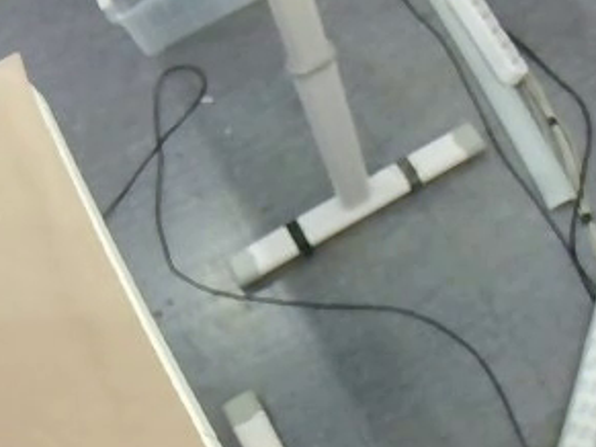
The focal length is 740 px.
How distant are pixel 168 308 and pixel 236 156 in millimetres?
323

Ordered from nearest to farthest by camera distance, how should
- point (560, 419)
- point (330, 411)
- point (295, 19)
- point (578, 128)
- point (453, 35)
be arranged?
point (295, 19), point (560, 419), point (330, 411), point (578, 128), point (453, 35)

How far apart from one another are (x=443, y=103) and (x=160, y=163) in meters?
0.56

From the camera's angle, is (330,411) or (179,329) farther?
(179,329)

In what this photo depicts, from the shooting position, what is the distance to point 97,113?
1.58 m

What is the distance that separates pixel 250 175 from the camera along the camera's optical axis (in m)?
1.43

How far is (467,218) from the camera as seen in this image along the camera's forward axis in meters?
1.30

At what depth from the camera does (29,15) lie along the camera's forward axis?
1777mm

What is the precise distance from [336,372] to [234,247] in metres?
0.31

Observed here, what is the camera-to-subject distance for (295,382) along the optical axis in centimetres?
124.1

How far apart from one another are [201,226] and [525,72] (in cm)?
67.8

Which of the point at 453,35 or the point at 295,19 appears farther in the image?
the point at 453,35

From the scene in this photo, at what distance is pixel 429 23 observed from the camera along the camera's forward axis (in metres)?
1.49

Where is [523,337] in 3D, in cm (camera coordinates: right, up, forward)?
(37.2, -18.2, 118.7)

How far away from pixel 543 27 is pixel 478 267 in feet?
1.77

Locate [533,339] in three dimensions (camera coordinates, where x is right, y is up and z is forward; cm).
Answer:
(38.8, -18.5, 118.1)

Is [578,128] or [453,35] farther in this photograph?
[453,35]

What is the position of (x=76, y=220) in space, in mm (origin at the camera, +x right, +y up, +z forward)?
(-116, 4, 383)

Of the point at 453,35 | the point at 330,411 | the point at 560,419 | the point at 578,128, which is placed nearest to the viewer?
the point at 560,419

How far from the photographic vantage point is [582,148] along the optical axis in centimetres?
130.1

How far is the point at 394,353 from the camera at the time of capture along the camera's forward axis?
122.5 cm

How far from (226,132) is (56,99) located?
0.44 meters

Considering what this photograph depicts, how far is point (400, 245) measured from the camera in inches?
51.30
